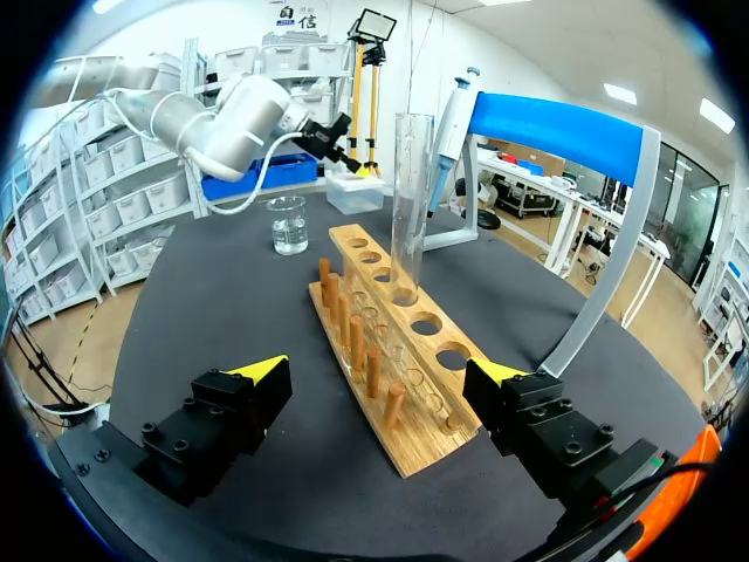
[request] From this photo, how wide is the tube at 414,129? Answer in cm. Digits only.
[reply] 1.8
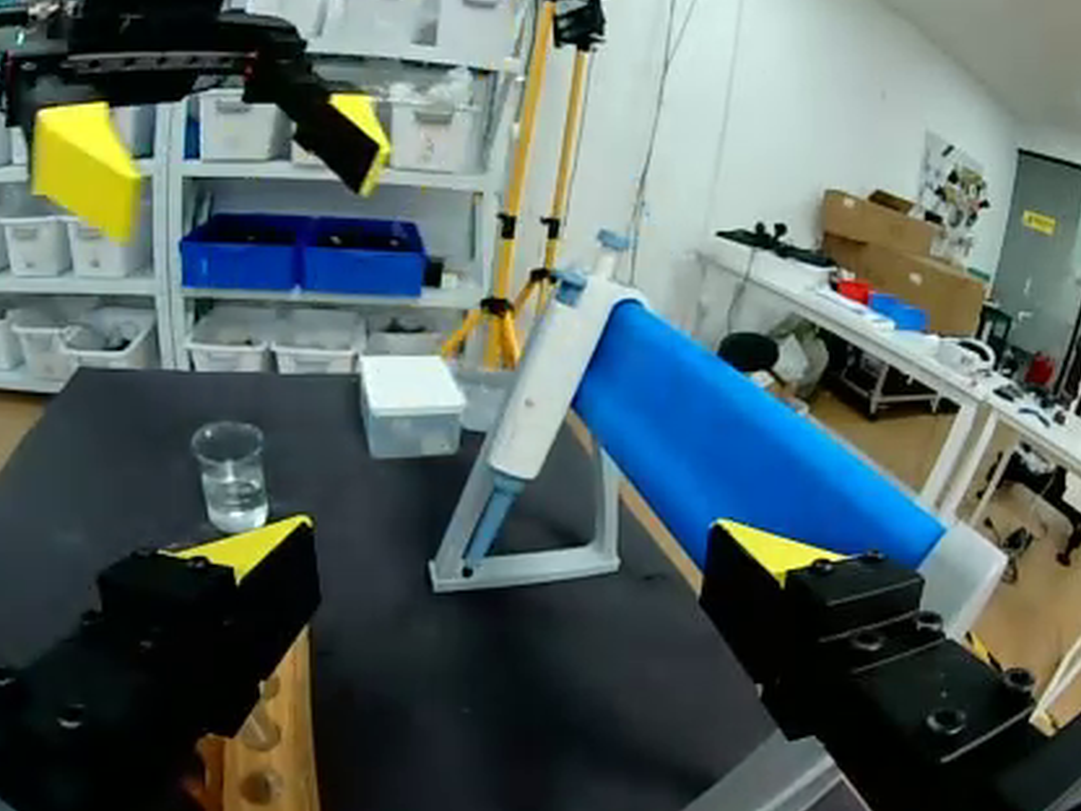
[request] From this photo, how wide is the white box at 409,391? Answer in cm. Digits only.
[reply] 10.8
